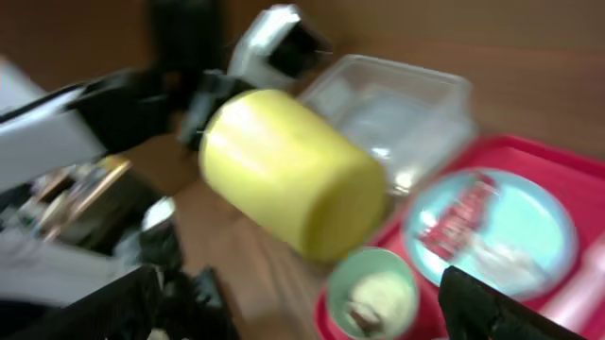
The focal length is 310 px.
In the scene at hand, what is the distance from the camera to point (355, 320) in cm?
41.4

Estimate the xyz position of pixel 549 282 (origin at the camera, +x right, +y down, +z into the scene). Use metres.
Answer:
(0.276, 0.126, 0.335)

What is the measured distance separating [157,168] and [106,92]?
2.339 ft

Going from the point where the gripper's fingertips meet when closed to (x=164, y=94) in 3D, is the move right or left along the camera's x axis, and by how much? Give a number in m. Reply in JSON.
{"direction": "left", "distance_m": 0.122}

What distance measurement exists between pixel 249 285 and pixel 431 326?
1.071 ft

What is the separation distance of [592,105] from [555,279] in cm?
27.5

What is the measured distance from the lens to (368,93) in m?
0.736

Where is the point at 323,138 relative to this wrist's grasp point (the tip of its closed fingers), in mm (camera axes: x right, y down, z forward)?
(12, -50, 54)

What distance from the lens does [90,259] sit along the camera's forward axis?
394mm

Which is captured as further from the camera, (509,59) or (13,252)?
(509,59)

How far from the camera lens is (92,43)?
70.8cm

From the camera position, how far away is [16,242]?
341mm

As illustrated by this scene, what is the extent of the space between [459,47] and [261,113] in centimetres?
67.9

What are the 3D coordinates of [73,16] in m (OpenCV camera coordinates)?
(-0.502, -0.339, 0.674)

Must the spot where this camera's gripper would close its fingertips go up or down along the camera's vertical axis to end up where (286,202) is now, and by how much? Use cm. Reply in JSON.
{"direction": "up", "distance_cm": 2.0}

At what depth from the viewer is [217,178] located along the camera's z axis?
15.7 centimetres

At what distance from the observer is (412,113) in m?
0.618

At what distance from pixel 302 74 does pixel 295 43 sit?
2.8 centimetres

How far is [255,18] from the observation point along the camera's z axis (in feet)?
2.937

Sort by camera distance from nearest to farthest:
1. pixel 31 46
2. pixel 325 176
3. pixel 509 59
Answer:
pixel 325 176, pixel 509 59, pixel 31 46

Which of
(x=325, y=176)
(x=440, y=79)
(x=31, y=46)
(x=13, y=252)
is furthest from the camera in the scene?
(x=31, y=46)

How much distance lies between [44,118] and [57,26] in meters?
0.587

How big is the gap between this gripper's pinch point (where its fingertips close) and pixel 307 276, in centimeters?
44.8

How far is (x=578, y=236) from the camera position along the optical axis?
0.350 m

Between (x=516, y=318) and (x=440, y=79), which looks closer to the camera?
(x=516, y=318)

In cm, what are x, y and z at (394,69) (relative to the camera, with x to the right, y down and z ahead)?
(18.7, -19.6, 60.0)

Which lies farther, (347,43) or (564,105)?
(347,43)
